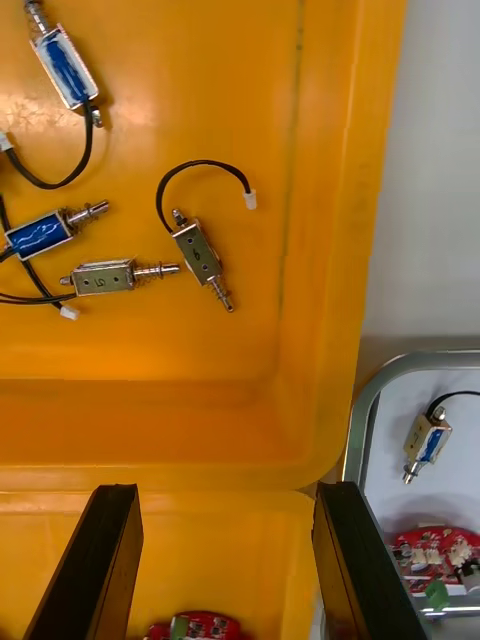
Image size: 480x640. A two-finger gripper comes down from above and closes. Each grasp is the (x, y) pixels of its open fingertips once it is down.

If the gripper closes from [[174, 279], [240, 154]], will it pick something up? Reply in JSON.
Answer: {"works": true}

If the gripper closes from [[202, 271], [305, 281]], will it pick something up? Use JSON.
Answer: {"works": false, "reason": "finger_hits_object"}

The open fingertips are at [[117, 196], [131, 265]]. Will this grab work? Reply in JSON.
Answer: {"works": false, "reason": "finger_hits_object"}

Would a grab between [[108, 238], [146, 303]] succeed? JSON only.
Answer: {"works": true}

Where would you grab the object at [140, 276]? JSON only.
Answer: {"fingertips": [[125, 238], [133, 307]]}

